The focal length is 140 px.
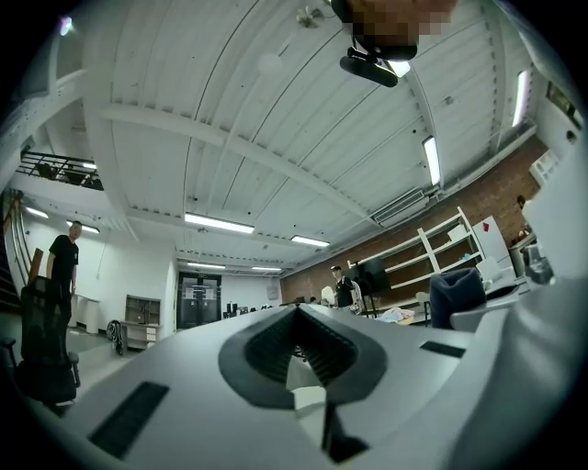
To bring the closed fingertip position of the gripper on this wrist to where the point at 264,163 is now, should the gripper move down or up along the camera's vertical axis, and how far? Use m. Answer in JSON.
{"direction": "up", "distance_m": 0.949}

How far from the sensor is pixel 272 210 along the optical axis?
2766 mm

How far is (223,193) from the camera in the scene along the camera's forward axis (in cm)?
213.9

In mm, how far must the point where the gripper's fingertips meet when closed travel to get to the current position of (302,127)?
1874

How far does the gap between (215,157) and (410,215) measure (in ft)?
14.426

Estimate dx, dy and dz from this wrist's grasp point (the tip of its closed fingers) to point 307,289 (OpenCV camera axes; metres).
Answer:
(0.528, 2.258, 5.551)

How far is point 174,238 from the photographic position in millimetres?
3057

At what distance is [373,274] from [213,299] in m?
5.525

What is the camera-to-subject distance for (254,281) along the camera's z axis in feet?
18.114

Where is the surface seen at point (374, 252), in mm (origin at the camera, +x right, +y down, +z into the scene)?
(2366, 517, 3772)

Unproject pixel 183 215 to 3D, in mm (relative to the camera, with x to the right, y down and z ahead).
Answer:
(-2276, -416, 2372)

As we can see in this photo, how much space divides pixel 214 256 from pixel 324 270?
13.425 ft

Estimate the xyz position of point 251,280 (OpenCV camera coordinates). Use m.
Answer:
(-1.803, 1.870, 5.461)

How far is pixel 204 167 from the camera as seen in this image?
163.0cm

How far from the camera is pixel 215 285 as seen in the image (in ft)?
16.234

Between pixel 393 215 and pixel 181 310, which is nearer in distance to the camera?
pixel 393 215

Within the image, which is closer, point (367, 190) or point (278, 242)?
point (367, 190)

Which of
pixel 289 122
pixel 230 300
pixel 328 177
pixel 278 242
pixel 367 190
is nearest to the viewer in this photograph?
pixel 289 122

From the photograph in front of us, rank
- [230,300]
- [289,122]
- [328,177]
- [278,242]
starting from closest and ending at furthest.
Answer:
[289,122], [328,177], [278,242], [230,300]

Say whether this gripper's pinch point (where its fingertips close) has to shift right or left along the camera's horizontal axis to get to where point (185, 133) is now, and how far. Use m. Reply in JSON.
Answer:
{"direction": "left", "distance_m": 1.147}

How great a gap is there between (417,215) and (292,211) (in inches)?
127.93

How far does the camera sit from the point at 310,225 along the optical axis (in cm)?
353.0

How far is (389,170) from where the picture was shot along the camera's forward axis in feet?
6.850

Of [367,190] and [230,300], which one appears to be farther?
[230,300]

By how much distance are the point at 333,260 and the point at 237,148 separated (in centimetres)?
459.0

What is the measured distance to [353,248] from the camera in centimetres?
439.4

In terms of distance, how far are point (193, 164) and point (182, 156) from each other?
0.626ft
